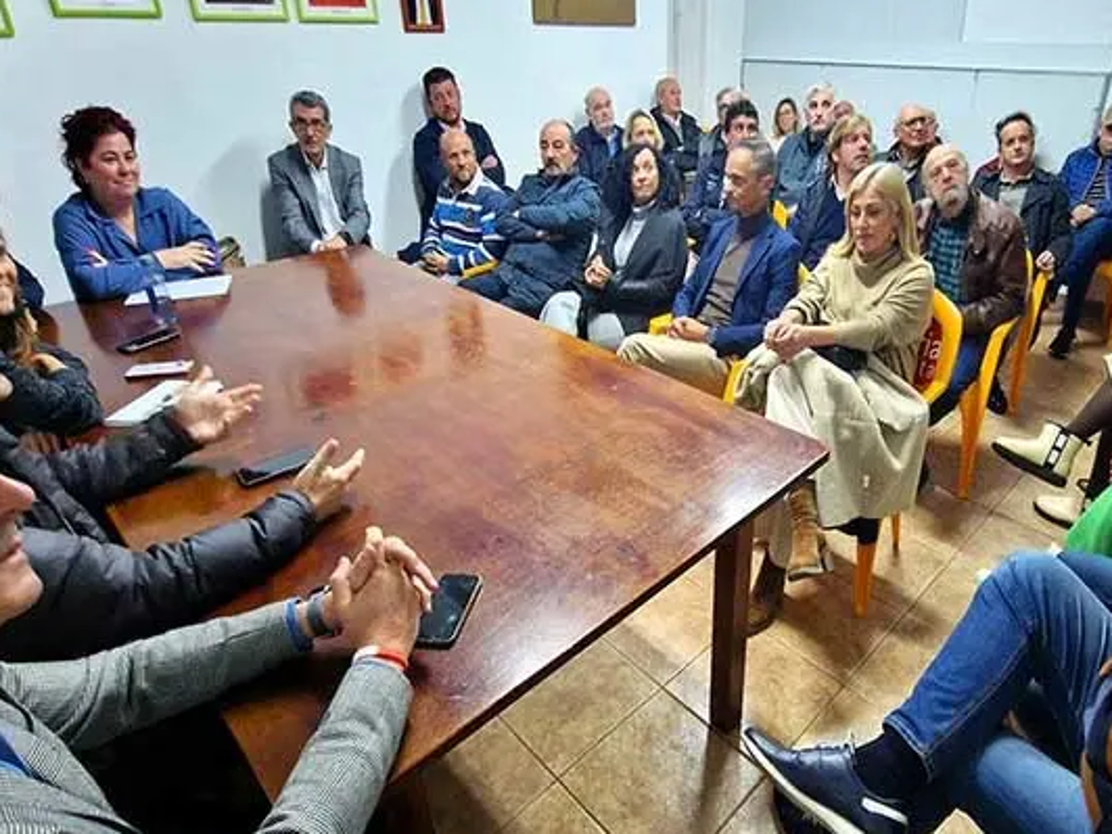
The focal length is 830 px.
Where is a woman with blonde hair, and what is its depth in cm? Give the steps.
Pixel: (845, 381)
Opposite edges: (761, 628), (891, 164)
Apparent size = √((891 - 761)² + (628 - 164)²) = 482 px
True size ≈ 119.6 cm
Depth = focal length × true size / apparent size = 830 × 119.6 / 482 = 206.0 cm
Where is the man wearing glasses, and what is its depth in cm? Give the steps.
Pixel: (316, 184)
Opposite edges: (302, 93), (329, 249)
Apparent size = √((329 - 302)² + (249 - 93)²) = 158 px
True size ≈ 68.3 cm
Depth = focal length × true size / apparent size = 830 × 68.3 / 158 = 358.8 cm
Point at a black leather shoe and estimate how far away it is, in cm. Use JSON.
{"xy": [835, 797], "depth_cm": 136.7}
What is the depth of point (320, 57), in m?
3.593
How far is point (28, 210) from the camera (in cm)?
297.4
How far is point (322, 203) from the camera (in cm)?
360.5
